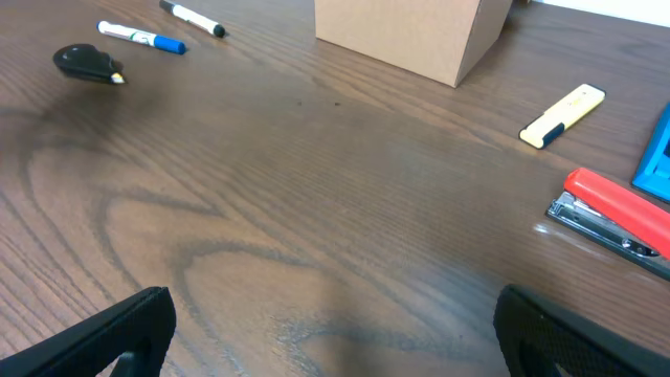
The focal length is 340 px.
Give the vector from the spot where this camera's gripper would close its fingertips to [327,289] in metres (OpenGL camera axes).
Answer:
(-0.003, -0.032, -0.128)

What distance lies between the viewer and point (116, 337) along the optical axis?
74mm

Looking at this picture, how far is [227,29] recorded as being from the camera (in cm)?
45.6

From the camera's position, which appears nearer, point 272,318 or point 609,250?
point 272,318

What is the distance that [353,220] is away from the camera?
0.843 ft

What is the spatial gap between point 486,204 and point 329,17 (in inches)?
11.17

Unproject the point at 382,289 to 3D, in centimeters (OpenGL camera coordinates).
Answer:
(3.3, -6.7, -22.2)

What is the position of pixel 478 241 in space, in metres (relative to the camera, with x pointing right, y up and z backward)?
(0.106, -0.039, -0.244)

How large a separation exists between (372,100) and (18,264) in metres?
0.320

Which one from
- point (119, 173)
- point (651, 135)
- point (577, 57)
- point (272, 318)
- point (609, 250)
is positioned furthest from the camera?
point (577, 57)

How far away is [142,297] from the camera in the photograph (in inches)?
3.39

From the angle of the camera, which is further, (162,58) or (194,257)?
(162,58)

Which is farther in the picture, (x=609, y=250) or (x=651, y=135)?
(x=651, y=135)

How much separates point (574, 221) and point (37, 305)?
1.219 ft

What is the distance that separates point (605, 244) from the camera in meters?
0.237

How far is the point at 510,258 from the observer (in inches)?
9.27

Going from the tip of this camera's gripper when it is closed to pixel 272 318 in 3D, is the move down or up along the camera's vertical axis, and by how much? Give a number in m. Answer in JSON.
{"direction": "down", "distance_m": 0.047}

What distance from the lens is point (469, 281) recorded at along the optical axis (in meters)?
0.225

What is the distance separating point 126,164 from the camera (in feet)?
0.974

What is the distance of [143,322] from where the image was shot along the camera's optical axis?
8.3cm

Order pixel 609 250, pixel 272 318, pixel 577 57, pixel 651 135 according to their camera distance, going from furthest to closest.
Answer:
pixel 577 57 → pixel 651 135 → pixel 609 250 → pixel 272 318

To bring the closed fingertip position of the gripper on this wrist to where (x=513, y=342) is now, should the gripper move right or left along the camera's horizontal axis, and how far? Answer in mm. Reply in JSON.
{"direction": "right", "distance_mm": 45}

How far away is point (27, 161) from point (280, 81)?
0.246m

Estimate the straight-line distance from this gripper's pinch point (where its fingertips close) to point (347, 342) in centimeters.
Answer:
12.2

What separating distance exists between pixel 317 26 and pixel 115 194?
0.980ft

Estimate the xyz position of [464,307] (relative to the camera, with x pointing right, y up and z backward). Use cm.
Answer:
(8.4, -7.6, -21.4)

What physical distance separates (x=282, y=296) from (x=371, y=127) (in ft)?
0.590
